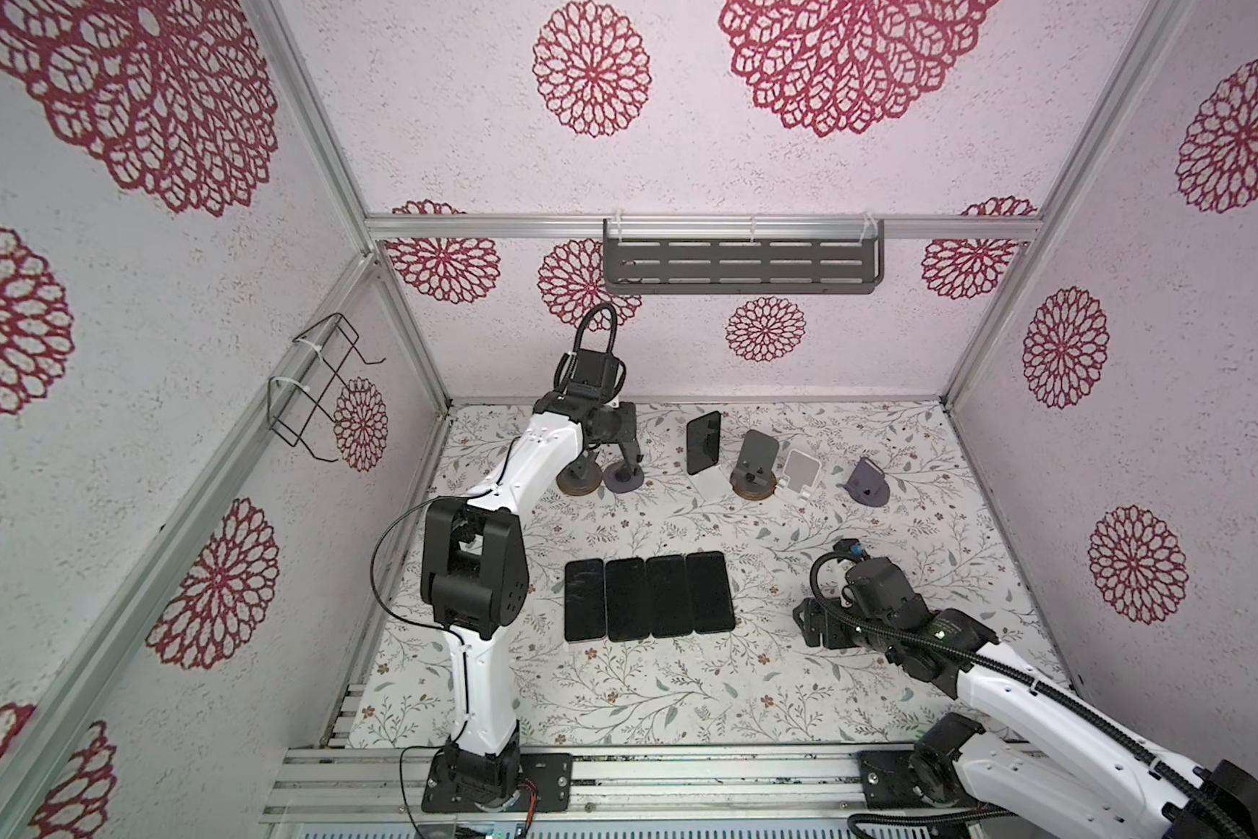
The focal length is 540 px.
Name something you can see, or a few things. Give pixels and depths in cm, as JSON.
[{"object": "white phone stand", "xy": [714, 487], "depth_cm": 108.5}]
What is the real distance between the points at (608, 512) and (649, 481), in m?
0.108
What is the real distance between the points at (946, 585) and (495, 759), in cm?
77.0
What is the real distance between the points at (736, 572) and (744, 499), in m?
0.160
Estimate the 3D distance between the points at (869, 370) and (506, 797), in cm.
107.2
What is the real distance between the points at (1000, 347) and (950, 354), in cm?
10.0
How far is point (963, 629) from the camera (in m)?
0.585
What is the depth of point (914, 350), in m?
1.182
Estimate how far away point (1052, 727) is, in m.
0.486
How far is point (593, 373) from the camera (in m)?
0.754
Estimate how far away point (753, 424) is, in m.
1.200
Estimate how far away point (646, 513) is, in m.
1.053
